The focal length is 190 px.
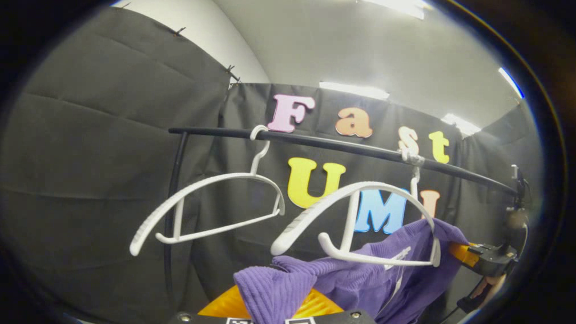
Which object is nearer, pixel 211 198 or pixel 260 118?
pixel 211 198

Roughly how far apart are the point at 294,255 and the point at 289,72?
306.2 centimetres

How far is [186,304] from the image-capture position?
0.686m

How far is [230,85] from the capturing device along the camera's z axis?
50.69 inches

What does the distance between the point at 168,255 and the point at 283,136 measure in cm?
45.7

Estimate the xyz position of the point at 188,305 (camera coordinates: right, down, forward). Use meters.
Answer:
(-0.609, 1.042, 0.684)

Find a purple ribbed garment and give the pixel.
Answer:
(356, 280)

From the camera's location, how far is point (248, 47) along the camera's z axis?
203.3 cm

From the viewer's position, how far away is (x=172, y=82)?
0.767 metres

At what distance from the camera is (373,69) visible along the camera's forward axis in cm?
221.1

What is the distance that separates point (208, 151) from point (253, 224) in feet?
1.874

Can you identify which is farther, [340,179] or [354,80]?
[354,80]

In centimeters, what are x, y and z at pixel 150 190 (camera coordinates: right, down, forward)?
(-64.6, 13.4, 67.3)

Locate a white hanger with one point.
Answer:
[356, 223]

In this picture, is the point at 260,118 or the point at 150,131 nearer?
the point at 150,131

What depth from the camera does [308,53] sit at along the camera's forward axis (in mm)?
2275

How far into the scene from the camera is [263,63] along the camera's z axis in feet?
8.744

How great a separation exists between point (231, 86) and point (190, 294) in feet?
5.692

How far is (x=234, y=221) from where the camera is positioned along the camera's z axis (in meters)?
0.935

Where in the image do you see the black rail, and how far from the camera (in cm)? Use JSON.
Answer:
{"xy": [333, 143], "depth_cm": 27.3}
